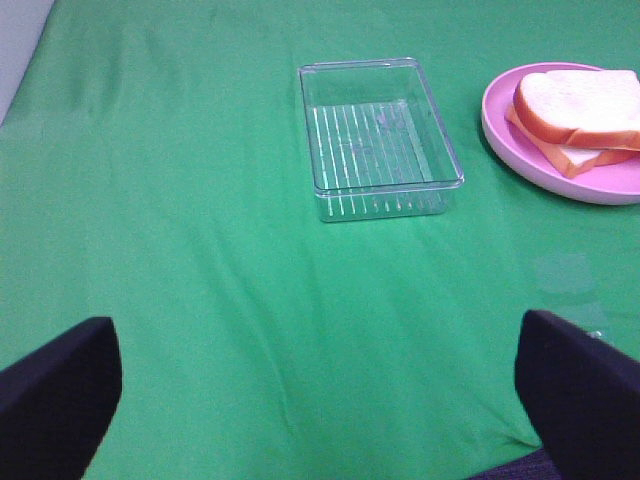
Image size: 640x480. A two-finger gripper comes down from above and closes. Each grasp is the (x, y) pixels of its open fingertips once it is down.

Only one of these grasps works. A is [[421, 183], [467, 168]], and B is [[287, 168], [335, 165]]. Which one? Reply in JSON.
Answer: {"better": "B", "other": "off_balance"}

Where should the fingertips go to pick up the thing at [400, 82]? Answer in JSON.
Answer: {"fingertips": [[405, 130], [451, 129]]}

